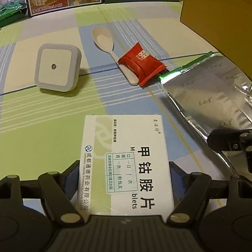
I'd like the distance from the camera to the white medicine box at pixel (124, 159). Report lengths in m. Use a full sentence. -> The camera is separated from the white medicine box at pixel (124, 159) by 0.143 metres.
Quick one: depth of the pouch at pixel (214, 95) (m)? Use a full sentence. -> From where the picture was taken, the pouch at pixel (214, 95) is about 0.171 metres away.
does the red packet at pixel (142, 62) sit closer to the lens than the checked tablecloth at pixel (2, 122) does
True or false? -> false
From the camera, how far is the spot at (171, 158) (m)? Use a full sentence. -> From the lens, the spot at (171, 158) is about 0.199 metres away.
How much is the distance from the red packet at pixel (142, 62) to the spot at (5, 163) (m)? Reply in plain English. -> Straight-line distance, the red packet at pixel (142, 62) to the spot at (5, 163): 0.228 metres.
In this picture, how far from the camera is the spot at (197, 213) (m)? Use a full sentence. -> In camera coordinates, the spot at (197, 213) has a depth of 0.064 metres.
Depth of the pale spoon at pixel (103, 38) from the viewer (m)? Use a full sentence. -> Along the camera's viewing axis, the pale spoon at pixel (103, 38) is 0.323 metres out.
